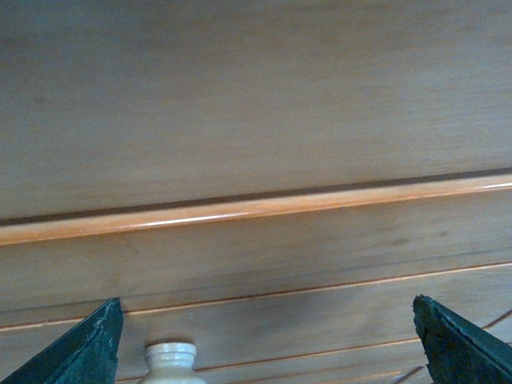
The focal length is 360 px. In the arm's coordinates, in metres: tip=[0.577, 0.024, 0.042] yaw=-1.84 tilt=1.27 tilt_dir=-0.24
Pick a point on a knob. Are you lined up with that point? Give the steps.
Knob: pixel (169, 374)
Spot straight below the gripper: (259, 303)
Gap right in the image ≈ -0.029 m
Gap up in the image ≈ -0.011 m
Image right, in the arm's axes = (cos(yaw), sin(yaw)) = (cos(-1.84), sin(-1.84)) = (-0.266, -0.964)
Image up, in the arm's axes = (-sin(yaw), cos(yaw)) = (0.964, -0.266)
Move = gap right × image right + gap up × image up = -0.029 × (-0.266, -0.964) + (-0.011) × (0.964, -0.266) = (-0.003, 0.031) m
Target = tip + move = (0.577, 0.024) + (-0.003, 0.031) = (0.574, 0.055) m
Distance to move = √((-0.003)² + 0.031²) = 0.031 m
Lined up (within 0.02 m)? 0.031 ≥ 0.02, so no
